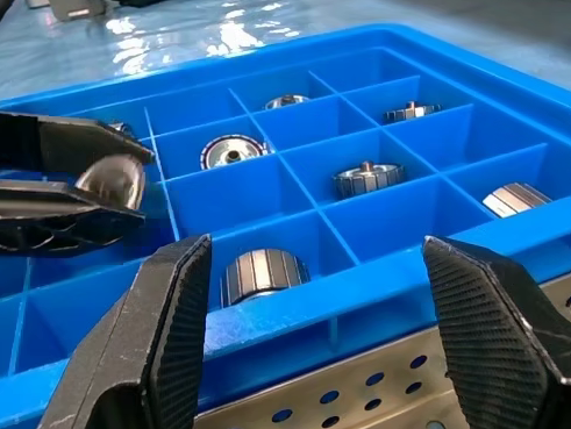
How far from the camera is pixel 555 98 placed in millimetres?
207

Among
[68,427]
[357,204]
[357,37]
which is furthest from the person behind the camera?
[357,37]

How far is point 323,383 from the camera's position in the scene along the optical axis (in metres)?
0.126

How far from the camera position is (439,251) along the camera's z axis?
0.100m

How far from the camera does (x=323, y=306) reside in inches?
4.49

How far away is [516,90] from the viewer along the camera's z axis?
0.224 metres

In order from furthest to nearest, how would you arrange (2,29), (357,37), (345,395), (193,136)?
1. (2,29)
2. (357,37)
3. (193,136)
4. (345,395)

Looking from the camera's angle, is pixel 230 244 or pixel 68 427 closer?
pixel 68 427

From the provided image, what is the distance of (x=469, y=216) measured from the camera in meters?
0.178

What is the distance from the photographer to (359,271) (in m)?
0.124

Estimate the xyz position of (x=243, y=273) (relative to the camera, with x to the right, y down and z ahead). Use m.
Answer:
(-0.014, 0.020, 0.155)

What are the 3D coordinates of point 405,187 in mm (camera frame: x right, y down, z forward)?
(47, -11, 184)

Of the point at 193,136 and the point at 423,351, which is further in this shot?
the point at 193,136

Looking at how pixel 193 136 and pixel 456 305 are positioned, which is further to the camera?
pixel 193 136

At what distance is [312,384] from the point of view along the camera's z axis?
125 millimetres

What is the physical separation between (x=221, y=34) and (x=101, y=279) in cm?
45.7

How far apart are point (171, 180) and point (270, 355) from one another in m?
0.105

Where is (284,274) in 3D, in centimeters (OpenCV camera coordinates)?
(-0.1, 2.0, 15.4)

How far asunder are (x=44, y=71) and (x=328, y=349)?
48.8 centimetres

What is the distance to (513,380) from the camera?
7.0 centimetres

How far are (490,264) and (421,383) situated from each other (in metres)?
0.079

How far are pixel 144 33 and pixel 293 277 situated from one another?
0.531 metres

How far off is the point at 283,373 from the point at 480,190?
126 millimetres
